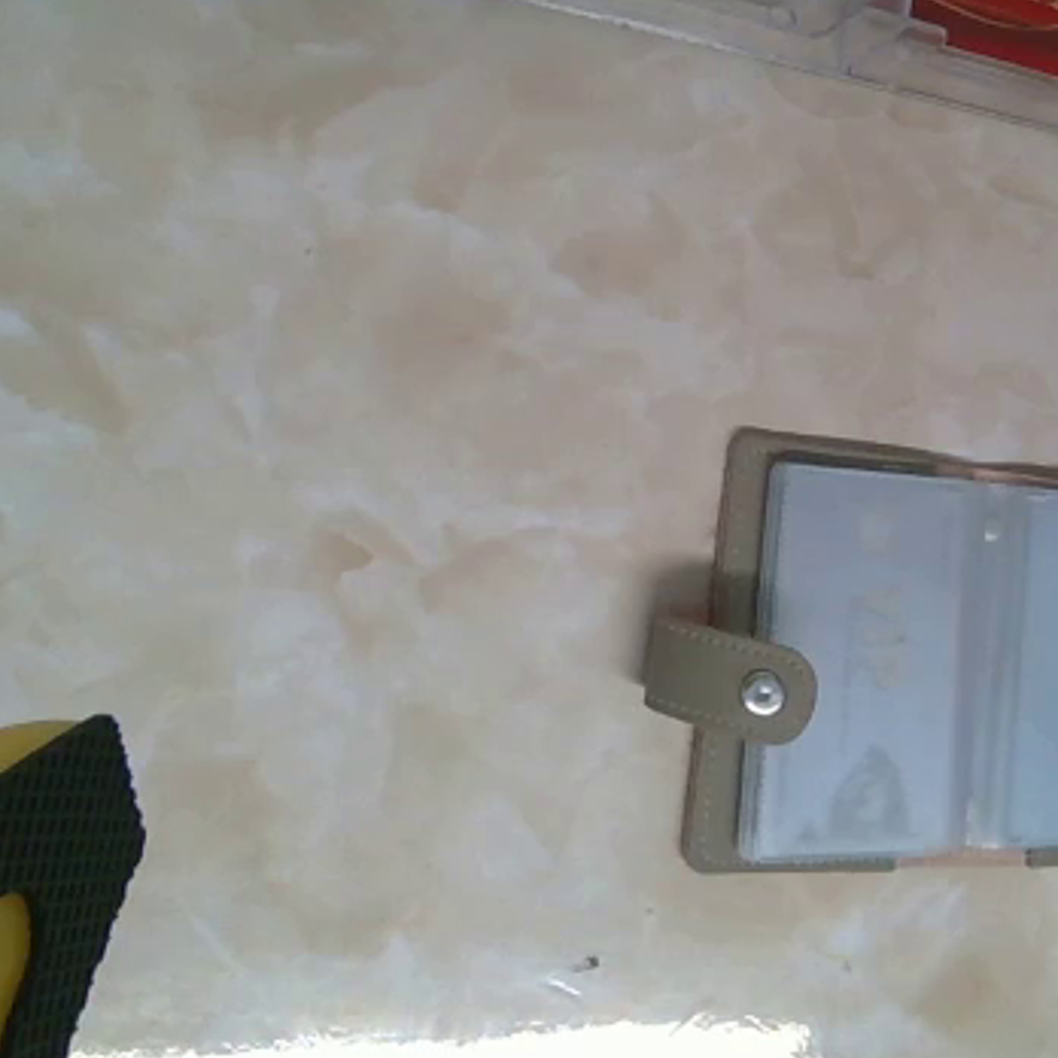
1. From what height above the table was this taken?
26.4 cm.
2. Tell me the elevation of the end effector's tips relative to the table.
17.8 cm.
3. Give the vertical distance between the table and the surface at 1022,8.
2.6 cm.
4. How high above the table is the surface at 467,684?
0.0 cm.
